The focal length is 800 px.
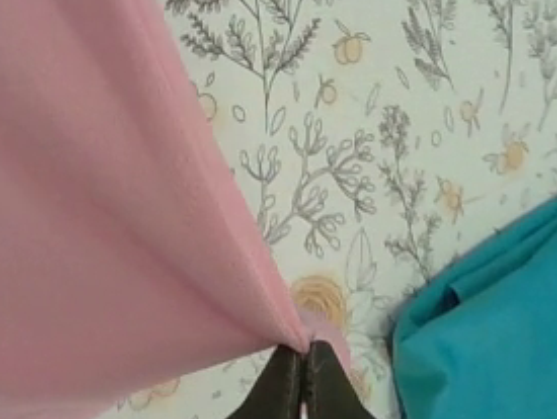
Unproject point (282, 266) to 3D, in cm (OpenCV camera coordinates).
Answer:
(0.2, 2.1, 30.0)

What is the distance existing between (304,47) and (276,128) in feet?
0.103

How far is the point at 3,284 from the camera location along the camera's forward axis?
223 mm

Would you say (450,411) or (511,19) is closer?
(450,411)

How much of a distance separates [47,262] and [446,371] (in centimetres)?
17.7

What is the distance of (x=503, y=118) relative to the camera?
1.211 feet

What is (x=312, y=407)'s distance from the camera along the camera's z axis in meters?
0.108

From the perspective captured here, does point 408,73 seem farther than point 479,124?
No

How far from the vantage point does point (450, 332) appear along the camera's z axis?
32.6cm

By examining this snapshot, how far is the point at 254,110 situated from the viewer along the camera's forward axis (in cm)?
28.3

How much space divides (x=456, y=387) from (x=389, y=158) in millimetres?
100

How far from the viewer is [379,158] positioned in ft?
1.062

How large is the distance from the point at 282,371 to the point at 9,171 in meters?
0.124

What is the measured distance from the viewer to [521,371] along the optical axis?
357mm

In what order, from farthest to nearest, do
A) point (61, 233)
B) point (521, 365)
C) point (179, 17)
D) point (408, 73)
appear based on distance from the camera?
point (521, 365), point (408, 73), point (179, 17), point (61, 233)

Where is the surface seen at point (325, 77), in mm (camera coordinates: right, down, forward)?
(18, -49, 301)

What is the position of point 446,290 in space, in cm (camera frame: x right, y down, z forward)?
(7.4, 3.6, 34.8)

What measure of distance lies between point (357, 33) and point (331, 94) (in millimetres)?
26

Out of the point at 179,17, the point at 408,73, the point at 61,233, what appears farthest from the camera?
the point at 408,73

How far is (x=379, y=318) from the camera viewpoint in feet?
1.102

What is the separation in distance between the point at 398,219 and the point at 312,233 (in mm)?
47

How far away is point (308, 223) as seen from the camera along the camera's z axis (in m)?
0.305

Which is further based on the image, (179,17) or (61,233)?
(179,17)
